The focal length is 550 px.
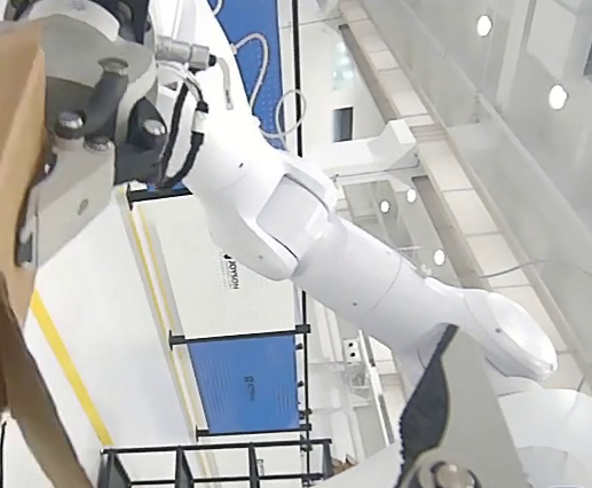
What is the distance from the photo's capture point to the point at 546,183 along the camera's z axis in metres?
5.173

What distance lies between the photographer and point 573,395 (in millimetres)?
530

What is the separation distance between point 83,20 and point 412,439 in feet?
0.649

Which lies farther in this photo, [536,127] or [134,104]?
[536,127]

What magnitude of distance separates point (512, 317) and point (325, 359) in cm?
482.7

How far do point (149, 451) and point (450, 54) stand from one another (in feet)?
16.749

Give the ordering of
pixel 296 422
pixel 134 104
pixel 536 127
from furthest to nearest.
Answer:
pixel 536 127
pixel 296 422
pixel 134 104

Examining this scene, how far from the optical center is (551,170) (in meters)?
5.238

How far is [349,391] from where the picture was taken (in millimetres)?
5335

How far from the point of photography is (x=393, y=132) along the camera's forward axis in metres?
6.233

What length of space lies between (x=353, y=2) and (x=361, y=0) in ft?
0.336

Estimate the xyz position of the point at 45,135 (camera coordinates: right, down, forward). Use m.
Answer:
(-0.080, -0.036, 0.169)

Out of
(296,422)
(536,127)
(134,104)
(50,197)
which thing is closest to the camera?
(50,197)

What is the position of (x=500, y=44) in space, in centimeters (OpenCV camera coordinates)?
(177.7, -175.6, 556.4)

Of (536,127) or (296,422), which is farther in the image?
(536,127)

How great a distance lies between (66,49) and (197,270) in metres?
3.763

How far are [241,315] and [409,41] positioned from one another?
4.068 metres

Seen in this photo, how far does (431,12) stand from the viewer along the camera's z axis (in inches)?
250.42

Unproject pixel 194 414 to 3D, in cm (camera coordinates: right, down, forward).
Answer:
(-77.9, 134.1, 420.5)

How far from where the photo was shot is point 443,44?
631.6cm

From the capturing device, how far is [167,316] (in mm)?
4010

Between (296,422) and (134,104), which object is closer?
(134,104)

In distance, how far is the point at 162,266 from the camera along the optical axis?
3873 mm
